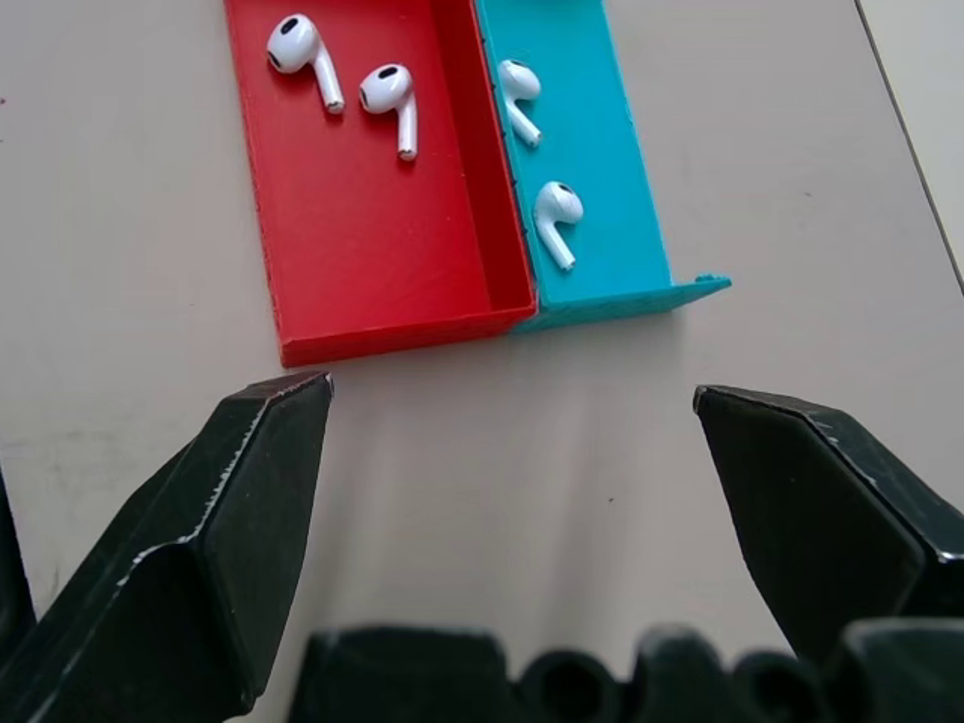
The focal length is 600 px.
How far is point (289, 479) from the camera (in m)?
0.08
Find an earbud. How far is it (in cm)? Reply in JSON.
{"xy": [295, 45], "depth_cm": 17.8}
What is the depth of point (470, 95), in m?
0.19
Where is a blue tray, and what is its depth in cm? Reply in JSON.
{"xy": [621, 277], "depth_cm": 21.1}
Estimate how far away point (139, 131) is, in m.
0.17
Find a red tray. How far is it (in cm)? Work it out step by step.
Pixel: (393, 255)
Opposite edges: (255, 184), (500, 146)
Apparent size = sqrt((500 - 255)**2 + (184 - 146)**2) = 248 px
Physical size ~ 7.5 cm
Distance = focal length * physical size / apparent size = 600 * 7.5 / 248 = 18.1 cm
